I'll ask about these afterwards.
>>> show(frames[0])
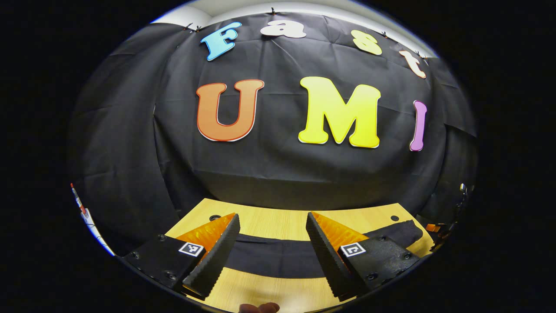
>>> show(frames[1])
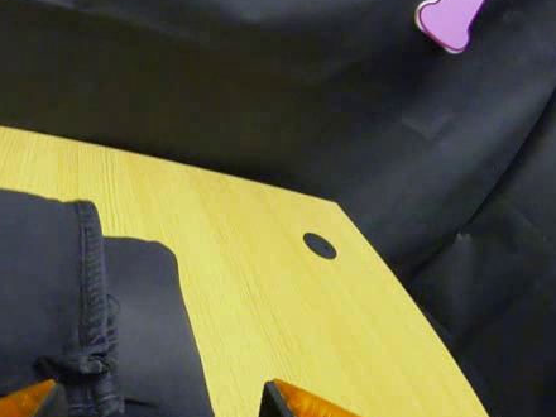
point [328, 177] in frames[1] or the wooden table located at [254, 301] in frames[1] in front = The wooden table located at [254, 301] in frames[1]
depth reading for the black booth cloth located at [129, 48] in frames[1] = 354 mm
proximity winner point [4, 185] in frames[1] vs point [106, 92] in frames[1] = Point [4, 185] in frames[1]
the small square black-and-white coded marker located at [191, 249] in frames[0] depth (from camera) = 58 mm
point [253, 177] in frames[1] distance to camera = 570 mm
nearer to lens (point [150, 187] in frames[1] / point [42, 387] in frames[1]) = Point [42, 387] in frames[1]
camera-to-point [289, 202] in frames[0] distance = 566 mm
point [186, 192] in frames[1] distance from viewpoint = 448 mm
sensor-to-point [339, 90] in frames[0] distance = 397 mm
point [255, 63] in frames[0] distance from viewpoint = 417 mm
